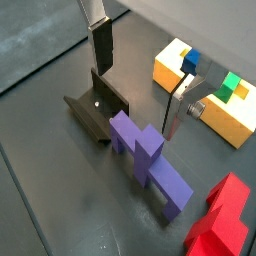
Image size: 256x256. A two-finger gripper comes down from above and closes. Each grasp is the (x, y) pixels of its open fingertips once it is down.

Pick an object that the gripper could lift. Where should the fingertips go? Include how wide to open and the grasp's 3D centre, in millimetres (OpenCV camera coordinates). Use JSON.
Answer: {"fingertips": [[125, 163], [160, 133]], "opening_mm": 73, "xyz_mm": [30, 24, 252]}

